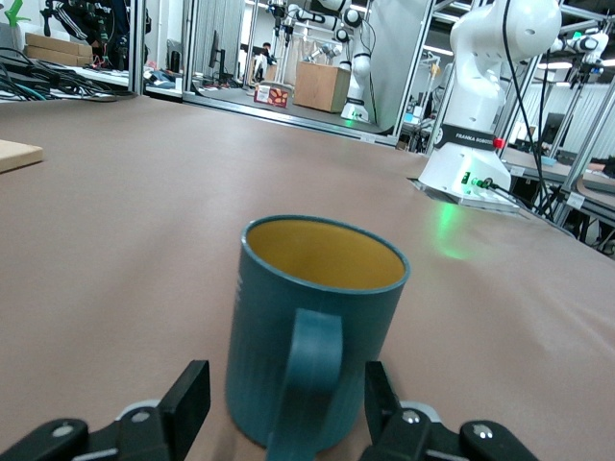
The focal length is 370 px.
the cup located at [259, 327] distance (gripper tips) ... 2.9 cm
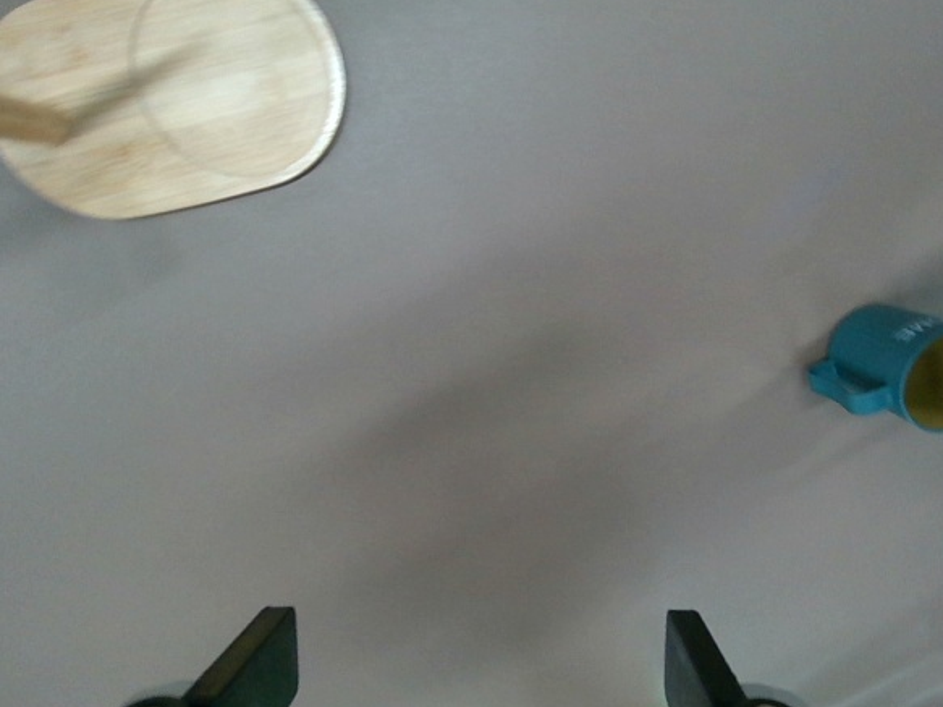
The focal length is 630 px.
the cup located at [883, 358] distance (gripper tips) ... 41.3 cm
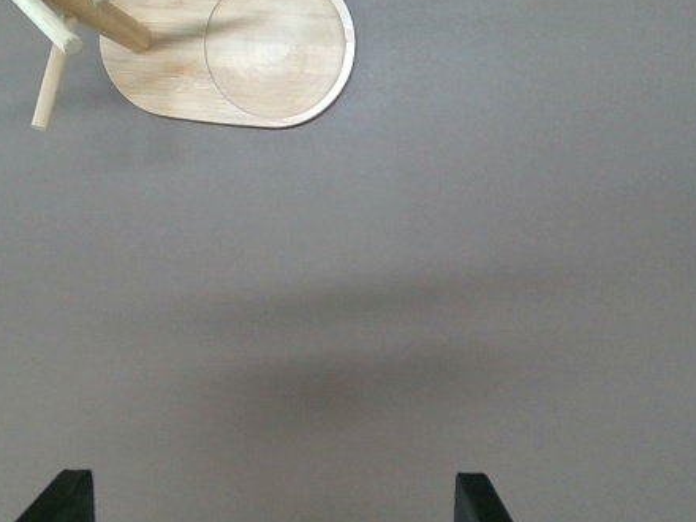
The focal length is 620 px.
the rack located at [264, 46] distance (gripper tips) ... 42.6 cm
